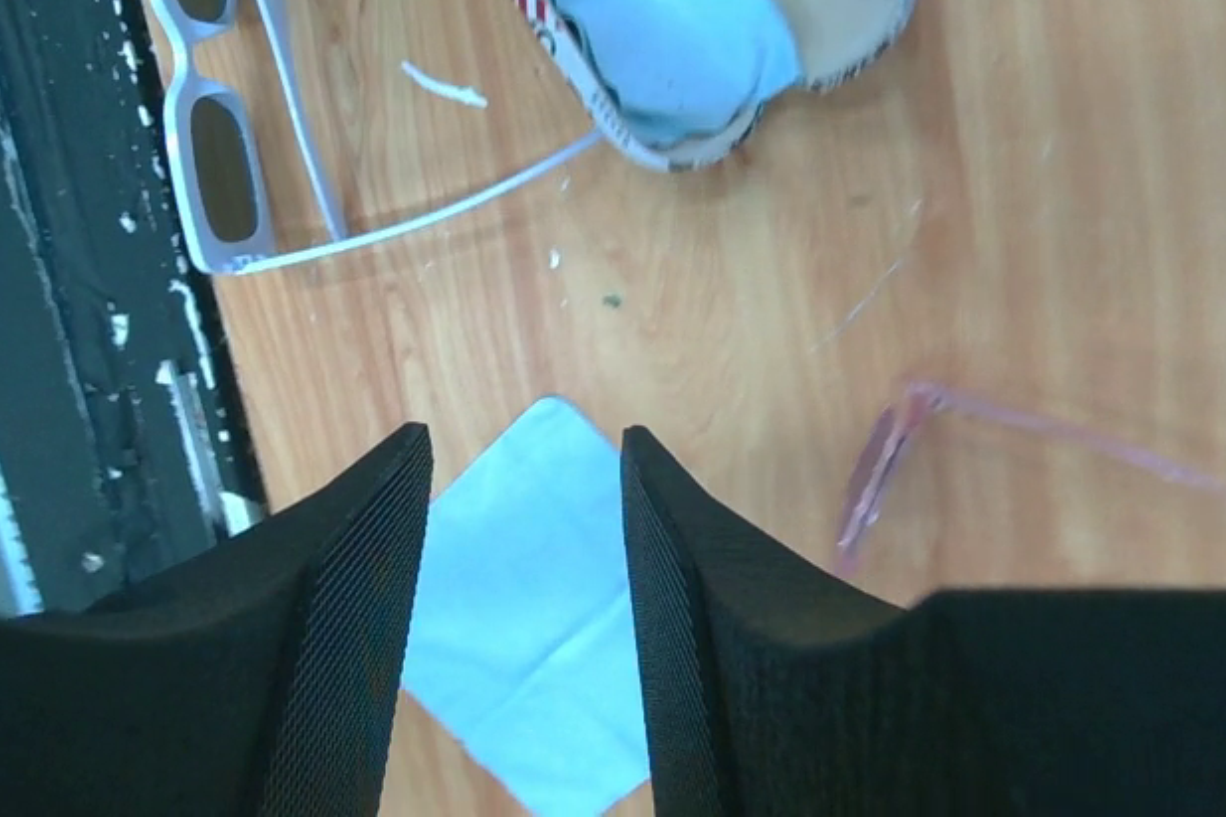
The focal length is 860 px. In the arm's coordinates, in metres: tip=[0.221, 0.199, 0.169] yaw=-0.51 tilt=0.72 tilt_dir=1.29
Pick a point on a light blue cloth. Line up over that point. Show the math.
Light blue cloth: pixel (519, 672)
Where the gripper would land: (628, 317)
Offset right in the image ≈ -0.041 m
Offset up in the image ≈ -0.143 m
Image right, in the arm's axes = (cos(yaw), sin(yaw)) = (cos(-0.51), sin(-0.51)) = (0.873, -0.488)
Image up, in the arm's axes = (-sin(yaw), cos(yaw)) = (0.488, 0.873)
Move = offset right × image right + offset up × image up = -0.041 × (0.873, -0.488) + (-0.143) × (0.488, 0.873) = (-0.106, -0.105) m
New position = tip + move = (0.221, 0.199) + (-0.106, -0.105) = (0.115, 0.094) m
Length of the move = √((-0.106)² + (-0.105)²) = 0.149 m
Lined up to begin with (within 0.02 m)? 0.149 ≥ 0.02, so no
